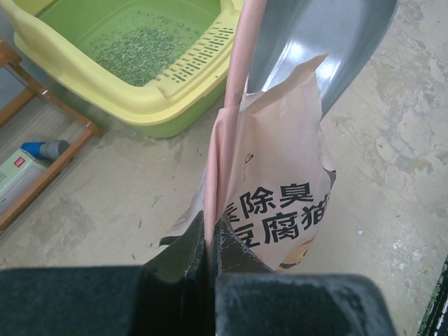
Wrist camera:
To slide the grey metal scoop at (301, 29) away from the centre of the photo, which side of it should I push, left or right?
Left.
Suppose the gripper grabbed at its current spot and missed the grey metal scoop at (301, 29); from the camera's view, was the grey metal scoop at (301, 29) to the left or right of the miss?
Right.
